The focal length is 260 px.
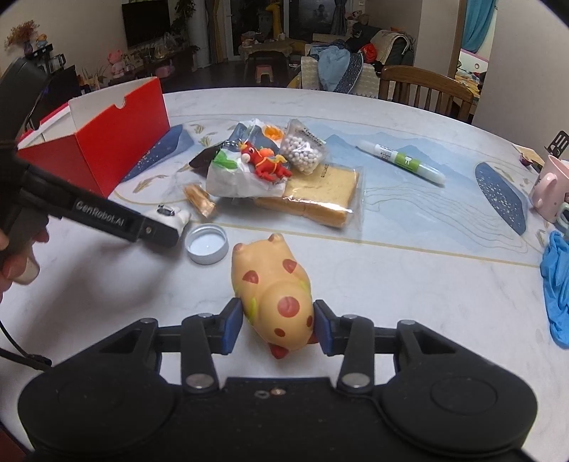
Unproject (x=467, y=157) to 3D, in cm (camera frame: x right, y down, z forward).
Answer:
(34.4, -15.8, 37.7)

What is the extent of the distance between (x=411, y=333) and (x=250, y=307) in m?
0.08

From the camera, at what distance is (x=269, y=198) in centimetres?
26.2

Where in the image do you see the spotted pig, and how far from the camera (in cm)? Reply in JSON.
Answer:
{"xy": [271, 291], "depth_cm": 13.3}

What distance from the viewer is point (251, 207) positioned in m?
0.28

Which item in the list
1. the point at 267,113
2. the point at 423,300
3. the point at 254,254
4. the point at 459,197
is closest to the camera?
the point at 254,254

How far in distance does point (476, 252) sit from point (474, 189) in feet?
0.45

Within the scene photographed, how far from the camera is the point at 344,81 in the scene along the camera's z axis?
1.51 meters

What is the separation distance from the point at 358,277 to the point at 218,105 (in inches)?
18.68

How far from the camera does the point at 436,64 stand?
1386 mm

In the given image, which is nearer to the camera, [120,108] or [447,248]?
[447,248]

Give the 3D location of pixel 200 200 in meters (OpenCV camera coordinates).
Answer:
(-0.082, -0.045, 0.267)

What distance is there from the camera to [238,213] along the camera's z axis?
0.914 ft

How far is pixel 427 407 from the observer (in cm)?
4.3

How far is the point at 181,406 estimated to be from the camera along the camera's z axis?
47 mm

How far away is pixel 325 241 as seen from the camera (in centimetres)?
25.2

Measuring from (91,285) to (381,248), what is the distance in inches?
11.57

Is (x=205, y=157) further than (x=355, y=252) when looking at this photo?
Yes
